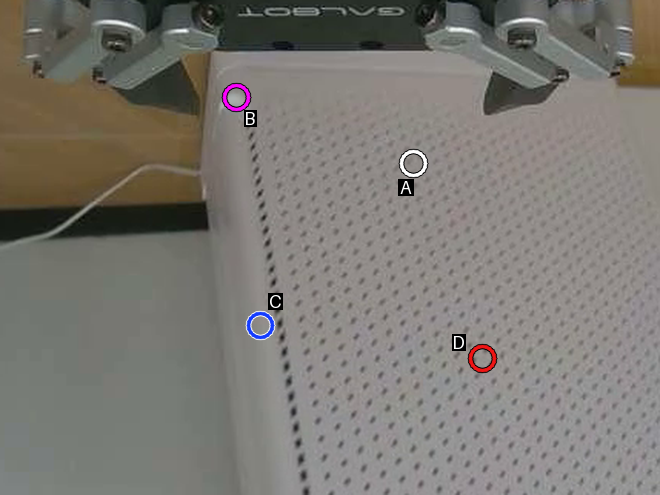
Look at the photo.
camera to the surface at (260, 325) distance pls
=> Roughly 58.9 cm from the viewpoint.
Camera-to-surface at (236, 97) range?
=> Roughly 66.3 cm from the viewpoint.
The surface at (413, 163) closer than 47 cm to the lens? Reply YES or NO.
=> NO
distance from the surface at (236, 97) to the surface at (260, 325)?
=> Best guess: 25.1 cm.
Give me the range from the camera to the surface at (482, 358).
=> Around 61.2 cm.
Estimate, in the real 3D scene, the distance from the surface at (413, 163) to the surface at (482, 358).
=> approx 22.9 cm
